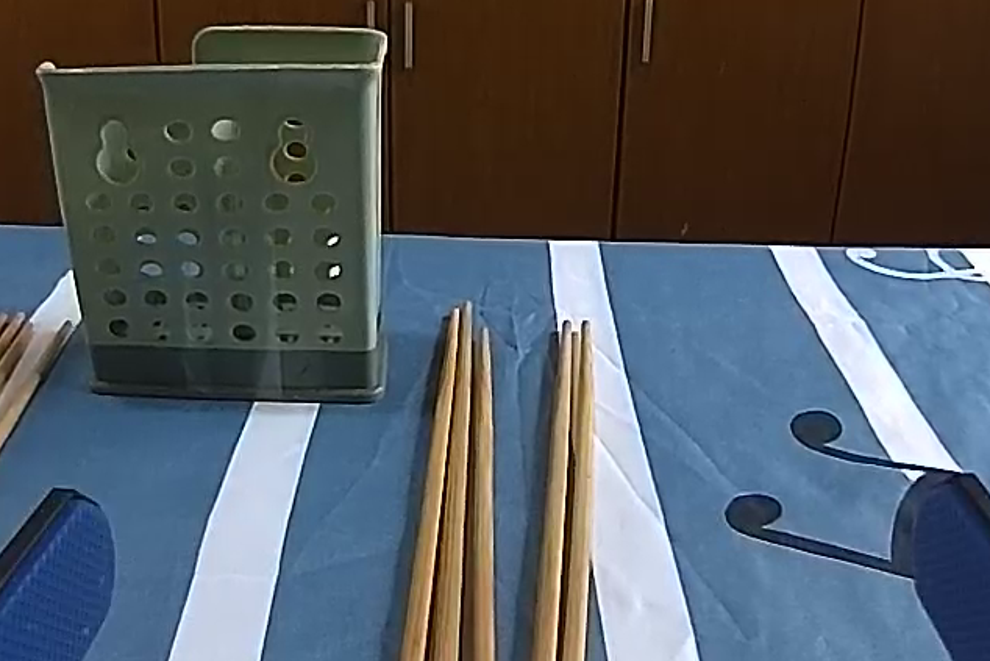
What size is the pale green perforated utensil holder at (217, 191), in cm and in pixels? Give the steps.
Actual span ≈ 15.7 cm
Edges: (210, 395), (213, 28)
Apparent span = √((213 - 210)² + (395 - 28)²) = 367 px
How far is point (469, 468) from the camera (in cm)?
35.6
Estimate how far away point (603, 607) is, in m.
0.293
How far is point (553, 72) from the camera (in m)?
1.574
